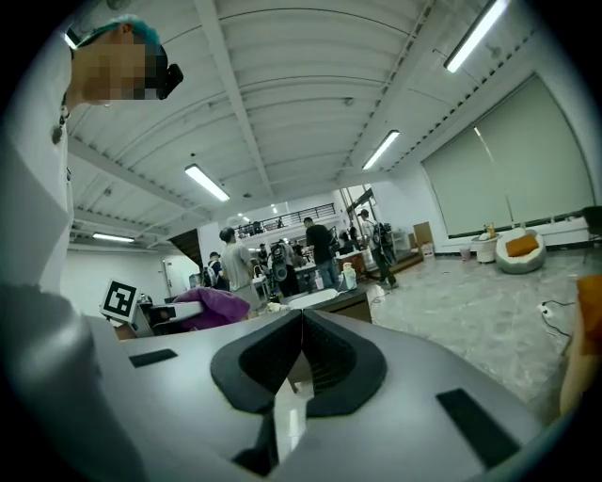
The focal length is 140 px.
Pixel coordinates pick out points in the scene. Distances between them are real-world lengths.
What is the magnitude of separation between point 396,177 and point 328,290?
433.3 centimetres

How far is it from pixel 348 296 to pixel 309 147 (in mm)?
2429

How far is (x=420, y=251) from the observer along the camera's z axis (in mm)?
3282

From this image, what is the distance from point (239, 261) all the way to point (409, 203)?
4608 millimetres

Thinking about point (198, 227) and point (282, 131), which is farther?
point (198, 227)

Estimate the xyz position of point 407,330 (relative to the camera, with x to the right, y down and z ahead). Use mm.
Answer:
(1145, 990, 1175)

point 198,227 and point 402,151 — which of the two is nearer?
point 402,151

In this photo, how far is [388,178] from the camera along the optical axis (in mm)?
3943

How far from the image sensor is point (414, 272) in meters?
2.705

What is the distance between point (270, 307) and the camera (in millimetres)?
1063

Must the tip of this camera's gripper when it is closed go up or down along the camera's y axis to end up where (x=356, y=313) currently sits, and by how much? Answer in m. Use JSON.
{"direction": "down", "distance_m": 0.510}

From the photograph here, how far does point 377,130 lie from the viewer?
1.859 m

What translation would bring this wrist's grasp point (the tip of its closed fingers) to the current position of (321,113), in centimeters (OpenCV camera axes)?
(26.6, -178.4, 145.4)

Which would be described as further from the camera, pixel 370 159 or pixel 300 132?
pixel 370 159

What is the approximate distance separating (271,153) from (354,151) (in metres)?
1.704

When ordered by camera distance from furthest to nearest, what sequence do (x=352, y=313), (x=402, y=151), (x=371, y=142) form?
(x=402, y=151) > (x=371, y=142) > (x=352, y=313)

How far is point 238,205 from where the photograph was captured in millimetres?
3627

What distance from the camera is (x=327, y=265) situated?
7.965 feet

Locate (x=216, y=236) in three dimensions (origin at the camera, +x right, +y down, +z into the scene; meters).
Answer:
(-2.406, -0.085, 3.651)

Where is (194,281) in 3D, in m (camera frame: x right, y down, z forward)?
(-3.540, 1.353, 3.908)

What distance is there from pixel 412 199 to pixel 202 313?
4.845 meters

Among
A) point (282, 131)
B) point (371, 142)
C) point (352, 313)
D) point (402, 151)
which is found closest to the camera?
point (352, 313)

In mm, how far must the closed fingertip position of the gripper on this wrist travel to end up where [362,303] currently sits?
1080

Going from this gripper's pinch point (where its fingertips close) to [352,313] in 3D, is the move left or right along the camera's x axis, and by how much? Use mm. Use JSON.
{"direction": "right", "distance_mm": 383}

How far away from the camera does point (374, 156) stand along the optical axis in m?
2.345

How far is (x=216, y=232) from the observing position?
143.96 inches

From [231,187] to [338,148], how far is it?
2.342m
